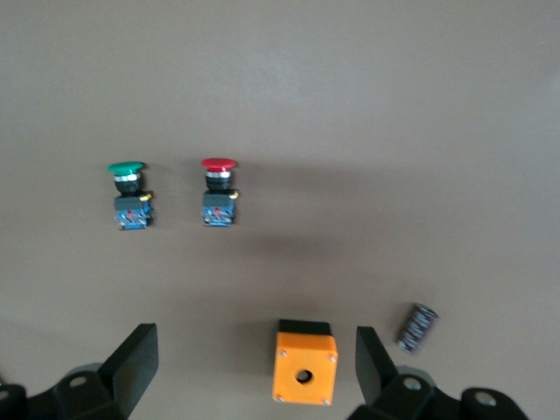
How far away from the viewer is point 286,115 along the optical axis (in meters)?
0.395

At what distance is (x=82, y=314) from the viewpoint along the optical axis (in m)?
0.467

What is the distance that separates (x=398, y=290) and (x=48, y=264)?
1.539 feet

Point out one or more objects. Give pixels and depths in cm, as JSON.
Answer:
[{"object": "red button", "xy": [220, 188], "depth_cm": 39.2}, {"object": "orange cube", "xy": [304, 360], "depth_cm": 40.8}]

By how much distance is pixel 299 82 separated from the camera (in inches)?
15.18

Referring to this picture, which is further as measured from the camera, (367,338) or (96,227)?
(96,227)

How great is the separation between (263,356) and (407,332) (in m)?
0.201

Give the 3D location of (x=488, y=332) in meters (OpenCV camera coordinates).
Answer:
(0.287, 0.169, 0.466)

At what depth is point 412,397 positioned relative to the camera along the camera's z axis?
0.098 m

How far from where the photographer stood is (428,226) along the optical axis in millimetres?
427

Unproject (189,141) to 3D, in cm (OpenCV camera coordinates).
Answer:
(-11.1, -8.4, 40.4)

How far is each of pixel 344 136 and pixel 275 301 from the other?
9.20 inches

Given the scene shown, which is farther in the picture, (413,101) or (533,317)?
(533,317)

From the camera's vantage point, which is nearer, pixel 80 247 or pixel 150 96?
pixel 150 96

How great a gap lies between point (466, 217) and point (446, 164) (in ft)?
0.243

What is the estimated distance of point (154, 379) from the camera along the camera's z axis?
49.3 centimetres

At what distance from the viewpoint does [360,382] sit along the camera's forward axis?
13.9 centimetres

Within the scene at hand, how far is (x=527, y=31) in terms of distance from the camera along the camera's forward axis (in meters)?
0.369
